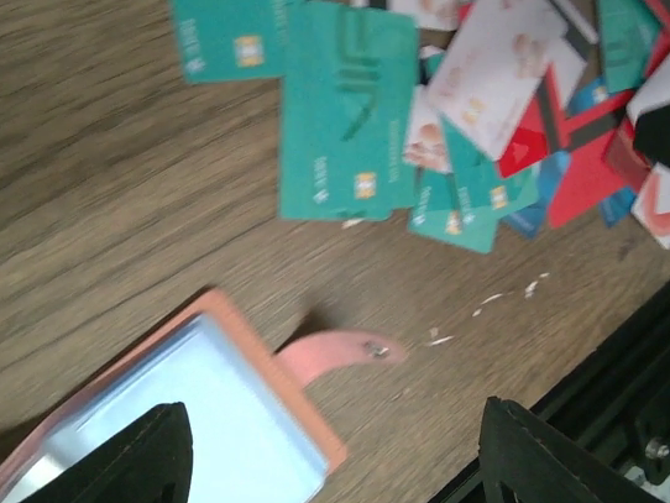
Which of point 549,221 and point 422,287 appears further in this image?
point 549,221

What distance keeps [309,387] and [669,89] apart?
0.282 meters

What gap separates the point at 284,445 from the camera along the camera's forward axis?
8.09 inches

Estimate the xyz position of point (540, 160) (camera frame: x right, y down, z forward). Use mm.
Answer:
(110, -49, 259)

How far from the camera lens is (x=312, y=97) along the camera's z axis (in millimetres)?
201

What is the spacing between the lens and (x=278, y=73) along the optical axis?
0.636 feet

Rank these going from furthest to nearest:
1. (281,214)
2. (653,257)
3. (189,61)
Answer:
(653,257)
(281,214)
(189,61)

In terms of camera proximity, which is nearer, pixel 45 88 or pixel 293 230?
pixel 45 88

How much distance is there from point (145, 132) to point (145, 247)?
1.66 inches

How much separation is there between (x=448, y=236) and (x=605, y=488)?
187mm

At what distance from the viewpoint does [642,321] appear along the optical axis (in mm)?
326

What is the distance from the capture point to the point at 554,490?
6.5cm

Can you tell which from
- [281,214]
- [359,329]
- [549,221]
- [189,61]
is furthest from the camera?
[549,221]

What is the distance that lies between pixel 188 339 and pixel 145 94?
91 mm

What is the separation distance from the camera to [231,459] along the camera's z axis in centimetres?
19.5

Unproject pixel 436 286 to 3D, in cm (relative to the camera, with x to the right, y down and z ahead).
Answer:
(5.1, 1.7, 24.3)

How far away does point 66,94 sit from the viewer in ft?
0.536

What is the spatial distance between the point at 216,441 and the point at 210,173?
0.347 feet

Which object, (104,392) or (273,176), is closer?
(104,392)

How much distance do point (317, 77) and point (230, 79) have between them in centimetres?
3.6

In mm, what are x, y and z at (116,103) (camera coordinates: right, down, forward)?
(-77, -52, 170)

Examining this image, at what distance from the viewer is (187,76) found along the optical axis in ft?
0.589

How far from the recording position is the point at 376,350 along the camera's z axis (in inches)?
7.82
